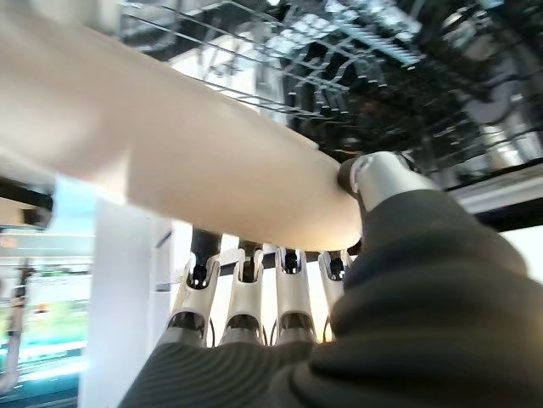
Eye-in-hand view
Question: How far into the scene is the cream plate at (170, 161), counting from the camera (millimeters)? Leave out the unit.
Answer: 80

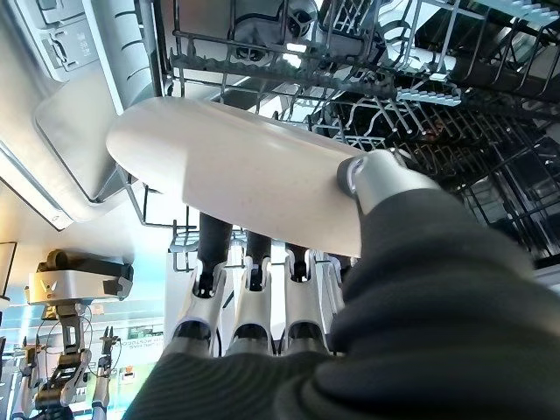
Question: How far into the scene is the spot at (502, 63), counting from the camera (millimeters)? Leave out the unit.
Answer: 275

